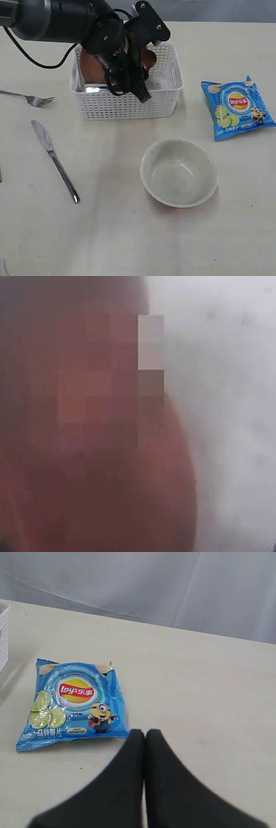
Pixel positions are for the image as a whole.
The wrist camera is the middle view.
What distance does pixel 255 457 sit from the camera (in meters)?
0.18

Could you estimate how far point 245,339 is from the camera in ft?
0.63

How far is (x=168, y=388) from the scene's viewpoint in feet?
0.65

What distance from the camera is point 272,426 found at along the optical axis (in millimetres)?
184

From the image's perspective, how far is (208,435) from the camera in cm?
19.1

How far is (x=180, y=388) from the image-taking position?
0.642ft

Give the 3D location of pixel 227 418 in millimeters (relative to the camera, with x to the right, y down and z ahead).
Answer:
(26, 1, 189)

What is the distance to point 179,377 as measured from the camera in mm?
196

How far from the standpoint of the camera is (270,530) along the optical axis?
180mm
